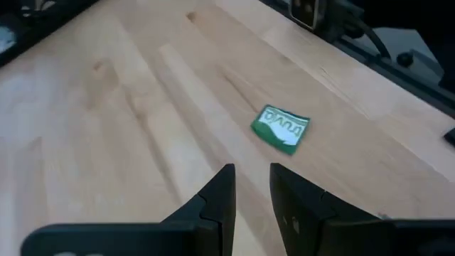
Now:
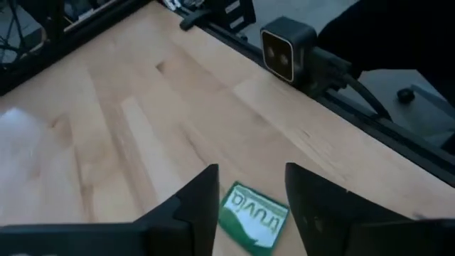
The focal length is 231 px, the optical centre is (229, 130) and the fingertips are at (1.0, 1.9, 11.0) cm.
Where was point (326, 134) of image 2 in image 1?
[339, 70]
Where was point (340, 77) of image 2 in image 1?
[354, 23]
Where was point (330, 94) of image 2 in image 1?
[345, 39]
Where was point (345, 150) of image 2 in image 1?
[353, 81]
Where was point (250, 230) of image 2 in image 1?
[280, 135]
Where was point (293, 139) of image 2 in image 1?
[313, 73]
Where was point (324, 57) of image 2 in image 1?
[343, 5]
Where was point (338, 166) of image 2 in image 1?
[347, 92]
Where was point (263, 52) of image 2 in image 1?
[289, 3]
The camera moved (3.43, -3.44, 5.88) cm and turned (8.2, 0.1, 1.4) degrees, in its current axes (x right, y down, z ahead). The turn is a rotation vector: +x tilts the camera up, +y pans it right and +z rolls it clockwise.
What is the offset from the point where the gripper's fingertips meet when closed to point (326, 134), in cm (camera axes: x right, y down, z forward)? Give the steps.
Match in image 1: (339, 70)
Lens distortion: small
Corrected for the turn = (339, 70) rotated by (-8.2, -0.1, -1.4) degrees = (334, 102)
Shift in y = 102 - 134 = -32 px
Pixels from centre = 102 - 130 = -28 px
Depth = (focal length * move down - pixels from centre * move ahead) / shift = (231 * (-3.44) - (-28) * 5.88) / (-32) = (-794.64 - (-164.64)) / (-32) = -630 / (-32) = 19.7 cm
Right of the camera = (x - centre x) * depth / focal length = (326 - 229) * 19.7 / 231 = 8.3 cm
Down from the camera = (y - centre y) * depth / focal length = (134 - 130) * 19.7 / 231 = 0.3 cm
Offset = (right, down, depth) - fingertips = (8.3, 0.3, 19.7) - (1.0, 1.9, 11.0) = (7.3, -1.6, 8.7) cm
Would closing now pinch that exact spot? no
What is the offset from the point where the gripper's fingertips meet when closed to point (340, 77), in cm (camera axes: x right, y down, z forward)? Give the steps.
Match in image 1: (354, 23)
Lens distortion: small
Corrected for the turn = (354, 23) rotated by (-8.2, -0.1, -1.4) degrees = (345, 58)
Shift in y = 58 - 77 = -19 px
Pixels from centre = 58 - 130 = -72 px
Depth = (focal length * move down - pixels from centre * move ahead) / shift = (231 * (-3.44) - (-72) * 5.88) / (-19) = (-794.64 - (-423.36)) / (-19) = -371.28 / (-19) = 19.5 cm
Right of the camera = (x - centre x) * depth / focal length = (340 - 229) * 19.5 / 231 = 9.4 cm
Down from the camera = (y - centre y) * depth / focal length = (77 - 130) * 19.5 / 231 = -4.5 cm
Offset = (right, down, depth) - fingertips = (9.4, -4.5, 19.5) - (1.0, 1.9, 11.0) = (8.4, -6.4, 8.5) cm
Would closing now pinch that exact spot? no
